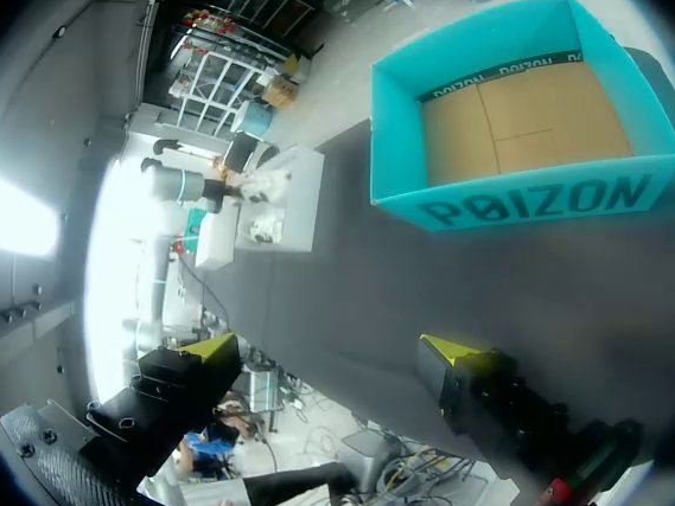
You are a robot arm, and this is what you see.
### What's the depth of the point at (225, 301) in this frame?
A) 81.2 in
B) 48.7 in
B

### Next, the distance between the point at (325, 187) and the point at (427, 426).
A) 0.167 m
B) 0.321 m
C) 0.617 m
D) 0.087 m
C

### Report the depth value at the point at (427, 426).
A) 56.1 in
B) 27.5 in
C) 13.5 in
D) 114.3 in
C

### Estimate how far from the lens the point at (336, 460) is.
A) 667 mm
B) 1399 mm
B

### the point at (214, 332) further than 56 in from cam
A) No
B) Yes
B

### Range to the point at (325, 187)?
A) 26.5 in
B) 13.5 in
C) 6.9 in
A

